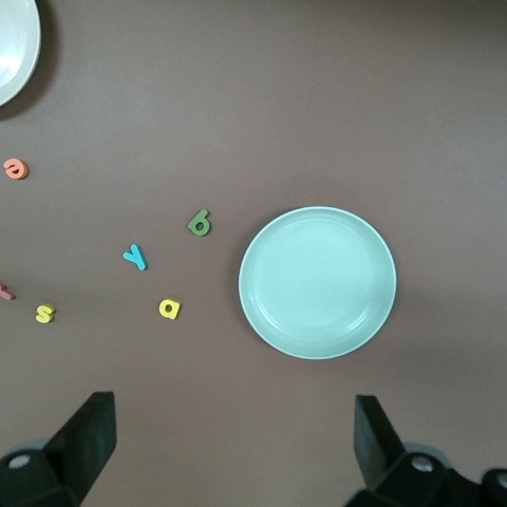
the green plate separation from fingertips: 38.4 centimetres
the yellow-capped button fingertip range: not visible
